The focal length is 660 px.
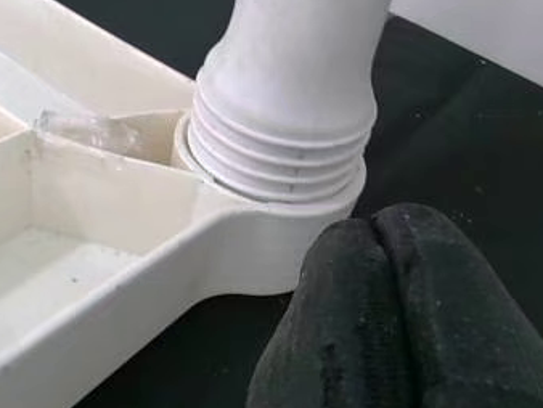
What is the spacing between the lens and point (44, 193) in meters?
0.217

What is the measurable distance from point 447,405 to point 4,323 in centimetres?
16.4

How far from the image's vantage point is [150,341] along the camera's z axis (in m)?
0.210

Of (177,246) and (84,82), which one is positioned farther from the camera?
(84,82)

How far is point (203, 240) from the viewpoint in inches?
7.88

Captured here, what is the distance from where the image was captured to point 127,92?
0.259 meters

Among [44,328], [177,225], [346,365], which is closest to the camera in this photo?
[346,365]

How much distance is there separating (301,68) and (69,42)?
12.7cm

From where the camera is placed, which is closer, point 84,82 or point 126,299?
point 126,299

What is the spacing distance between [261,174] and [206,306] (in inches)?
2.10

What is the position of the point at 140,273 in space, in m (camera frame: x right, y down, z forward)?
(-0.034, 0.018, 0.178)

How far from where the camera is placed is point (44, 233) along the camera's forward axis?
225mm

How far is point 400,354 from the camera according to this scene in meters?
0.067

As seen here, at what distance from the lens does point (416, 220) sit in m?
0.086

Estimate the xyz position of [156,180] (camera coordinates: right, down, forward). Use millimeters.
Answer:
(-35, -7, 208)

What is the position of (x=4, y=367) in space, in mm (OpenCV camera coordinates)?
(-55, 34, 143)

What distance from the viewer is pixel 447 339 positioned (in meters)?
0.065

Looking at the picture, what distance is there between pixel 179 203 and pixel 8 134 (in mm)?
56

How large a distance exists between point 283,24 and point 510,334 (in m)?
0.132

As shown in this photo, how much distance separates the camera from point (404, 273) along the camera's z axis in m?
0.075

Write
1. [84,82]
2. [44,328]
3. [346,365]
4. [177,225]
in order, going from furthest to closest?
[84,82]
[177,225]
[44,328]
[346,365]

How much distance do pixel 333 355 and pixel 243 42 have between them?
0.138 metres
